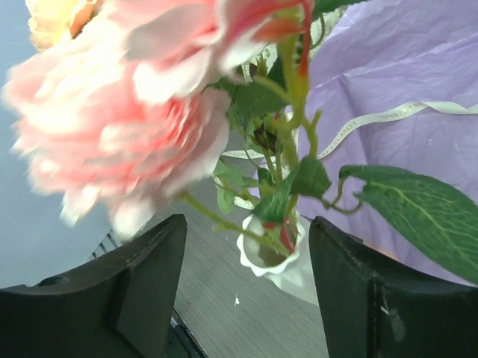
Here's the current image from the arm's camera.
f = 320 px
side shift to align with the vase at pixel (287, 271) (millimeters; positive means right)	+35
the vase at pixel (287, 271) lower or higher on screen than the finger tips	lower
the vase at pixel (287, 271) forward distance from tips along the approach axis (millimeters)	44
